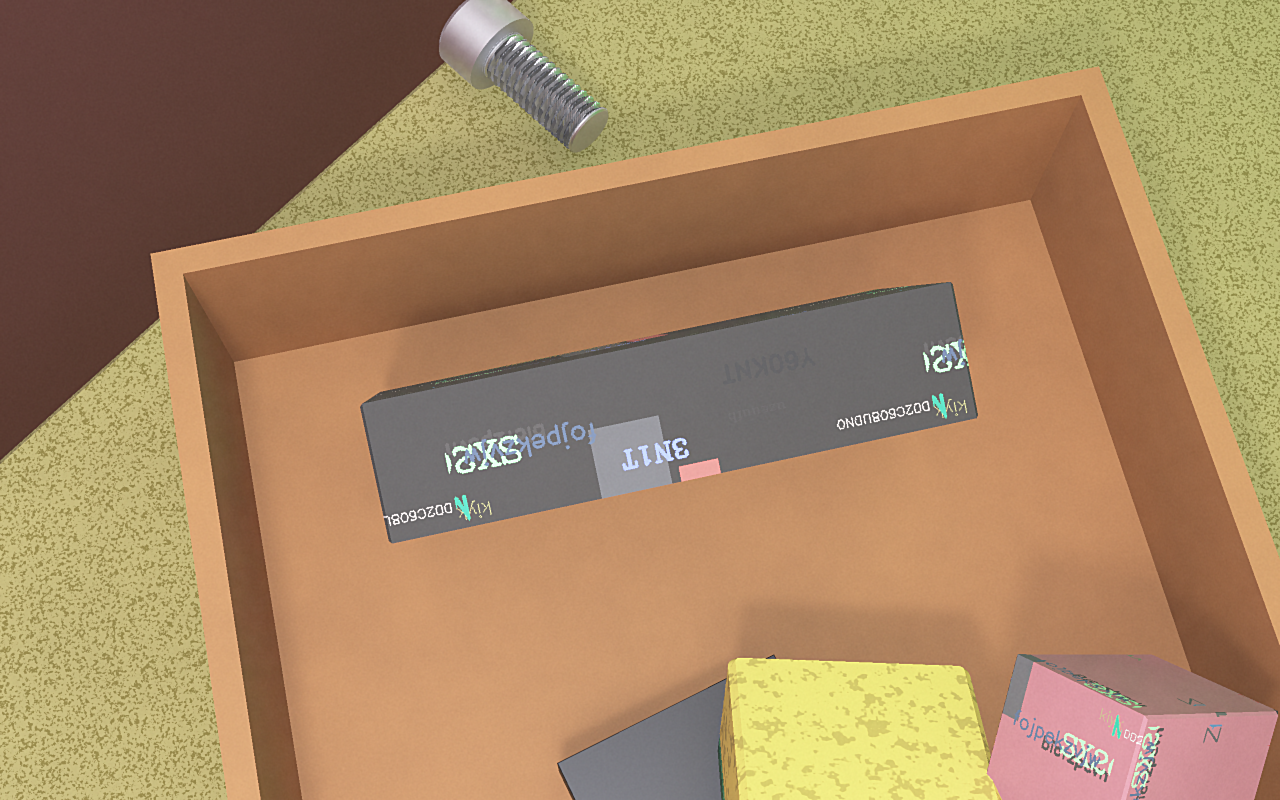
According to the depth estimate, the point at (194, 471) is 49.3 centimetres from the camera.
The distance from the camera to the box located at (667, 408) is 48.0 centimetres.
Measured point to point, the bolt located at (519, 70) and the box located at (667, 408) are 17.6 centimetres apart.
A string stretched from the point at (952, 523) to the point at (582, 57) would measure 21.7 centimetres.
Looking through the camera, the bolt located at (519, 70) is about 60.0 centimetres away.
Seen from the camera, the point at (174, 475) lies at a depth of 57.1 centimetres.
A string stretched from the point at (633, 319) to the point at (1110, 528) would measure 17.4 centimetres.
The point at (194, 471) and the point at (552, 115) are 18.6 centimetres apart.
